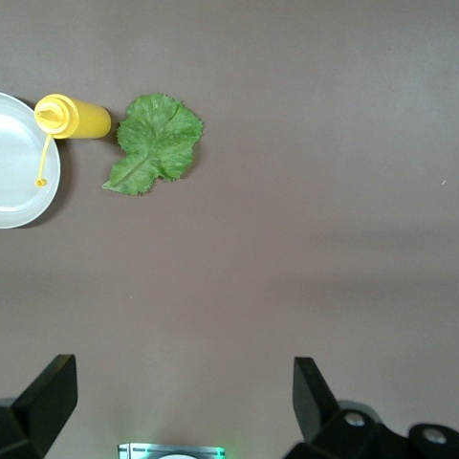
Width-wise, the leaf comes in at 0.109 m.
The camera sees the leaf at a depth of 0.524 m.
